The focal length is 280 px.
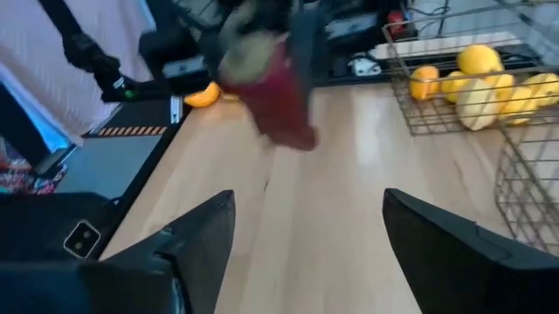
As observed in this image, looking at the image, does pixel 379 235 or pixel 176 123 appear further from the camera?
pixel 176 123

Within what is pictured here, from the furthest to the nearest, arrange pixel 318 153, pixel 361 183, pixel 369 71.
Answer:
pixel 369 71 → pixel 318 153 → pixel 361 183

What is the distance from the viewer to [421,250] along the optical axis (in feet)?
0.265

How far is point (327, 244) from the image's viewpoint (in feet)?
1.206

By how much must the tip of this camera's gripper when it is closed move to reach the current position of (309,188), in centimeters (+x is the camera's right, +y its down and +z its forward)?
(3.8, 3.0, 33.1)

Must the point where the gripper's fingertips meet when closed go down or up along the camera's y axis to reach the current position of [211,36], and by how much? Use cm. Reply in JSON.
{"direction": "up", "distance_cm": 10.1}

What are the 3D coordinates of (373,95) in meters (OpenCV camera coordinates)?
(0.199, -0.130, 0.595)

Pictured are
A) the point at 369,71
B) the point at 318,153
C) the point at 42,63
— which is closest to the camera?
the point at 318,153

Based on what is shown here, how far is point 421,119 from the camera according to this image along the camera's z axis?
51.1 centimetres

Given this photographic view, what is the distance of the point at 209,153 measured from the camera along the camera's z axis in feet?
1.801

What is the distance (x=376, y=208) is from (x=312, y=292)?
146mm

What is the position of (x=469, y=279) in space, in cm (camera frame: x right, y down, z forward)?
(4.3, 2.8, 6.3)

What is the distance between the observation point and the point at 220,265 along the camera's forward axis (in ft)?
0.294

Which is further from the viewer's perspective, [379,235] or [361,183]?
[361,183]

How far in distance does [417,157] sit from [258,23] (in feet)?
1.147

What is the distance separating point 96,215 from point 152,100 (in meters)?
0.386

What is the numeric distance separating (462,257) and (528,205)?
0.403 meters

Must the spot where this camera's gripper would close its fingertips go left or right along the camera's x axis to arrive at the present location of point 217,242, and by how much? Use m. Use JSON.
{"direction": "left", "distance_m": 0.029}

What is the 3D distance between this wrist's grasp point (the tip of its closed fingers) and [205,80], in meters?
0.178

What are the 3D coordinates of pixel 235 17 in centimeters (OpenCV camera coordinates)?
(-3.0, -9.9, 19.9)

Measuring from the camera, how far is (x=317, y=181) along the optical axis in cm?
44.8

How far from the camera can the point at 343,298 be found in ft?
1.039

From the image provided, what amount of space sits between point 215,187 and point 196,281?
1.367 ft

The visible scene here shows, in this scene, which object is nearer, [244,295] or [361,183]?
[244,295]

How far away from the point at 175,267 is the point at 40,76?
1.831 metres

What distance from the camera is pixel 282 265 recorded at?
35.8 cm

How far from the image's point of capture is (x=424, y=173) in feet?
1.392
